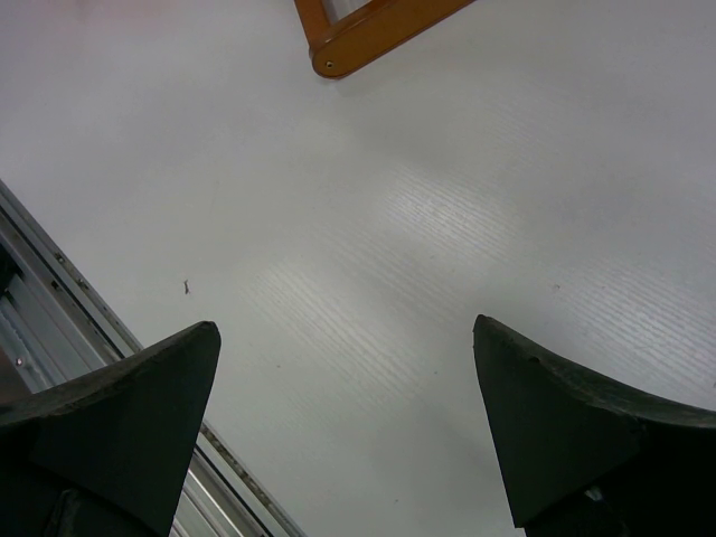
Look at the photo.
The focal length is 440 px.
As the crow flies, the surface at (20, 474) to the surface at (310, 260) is 27.3 centimetres.
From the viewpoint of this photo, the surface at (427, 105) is 30.8 centimetres away.
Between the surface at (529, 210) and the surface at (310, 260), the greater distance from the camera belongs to the surface at (310, 260).
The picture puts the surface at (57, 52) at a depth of 50.1 centimetres.
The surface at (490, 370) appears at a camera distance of 12.9 centimetres.
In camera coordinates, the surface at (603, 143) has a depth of 26.0 centimetres.
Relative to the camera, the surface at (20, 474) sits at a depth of 6.3 centimetres.
